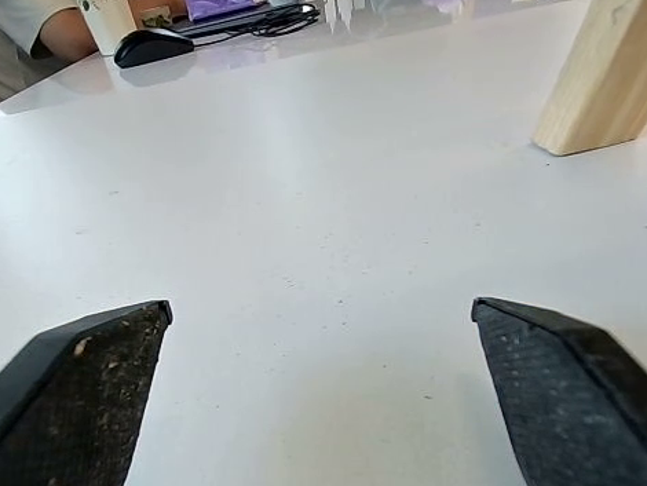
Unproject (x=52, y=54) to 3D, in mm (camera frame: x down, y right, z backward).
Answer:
(-363, -525, -833)

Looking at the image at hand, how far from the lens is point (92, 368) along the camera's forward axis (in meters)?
0.07

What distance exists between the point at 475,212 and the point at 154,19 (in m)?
0.80

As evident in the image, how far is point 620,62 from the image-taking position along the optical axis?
17.3 centimetres

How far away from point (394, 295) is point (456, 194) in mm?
66

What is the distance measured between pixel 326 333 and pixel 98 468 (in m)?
0.07

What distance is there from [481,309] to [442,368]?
0.077ft

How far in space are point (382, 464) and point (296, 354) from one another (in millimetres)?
42

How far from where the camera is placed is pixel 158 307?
96mm

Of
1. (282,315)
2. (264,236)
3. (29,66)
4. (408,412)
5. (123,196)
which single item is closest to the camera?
(408,412)

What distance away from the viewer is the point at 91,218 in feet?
0.72

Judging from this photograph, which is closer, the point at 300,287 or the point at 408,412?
the point at 408,412

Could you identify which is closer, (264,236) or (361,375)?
(361,375)

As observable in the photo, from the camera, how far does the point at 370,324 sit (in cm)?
13.0

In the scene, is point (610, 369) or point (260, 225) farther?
point (260, 225)

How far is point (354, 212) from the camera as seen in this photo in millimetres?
185

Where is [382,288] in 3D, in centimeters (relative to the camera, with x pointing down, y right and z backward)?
(1.6, 2.0, -14.3)

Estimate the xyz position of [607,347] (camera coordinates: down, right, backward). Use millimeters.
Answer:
(16, 44, -65)

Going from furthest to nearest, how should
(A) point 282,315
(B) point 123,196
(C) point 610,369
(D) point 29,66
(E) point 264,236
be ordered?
(D) point 29,66 > (B) point 123,196 > (E) point 264,236 > (A) point 282,315 > (C) point 610,369

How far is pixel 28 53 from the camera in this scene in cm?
80.3

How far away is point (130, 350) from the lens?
0.08m

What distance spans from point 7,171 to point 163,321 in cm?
29.1

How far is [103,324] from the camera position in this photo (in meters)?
0.07
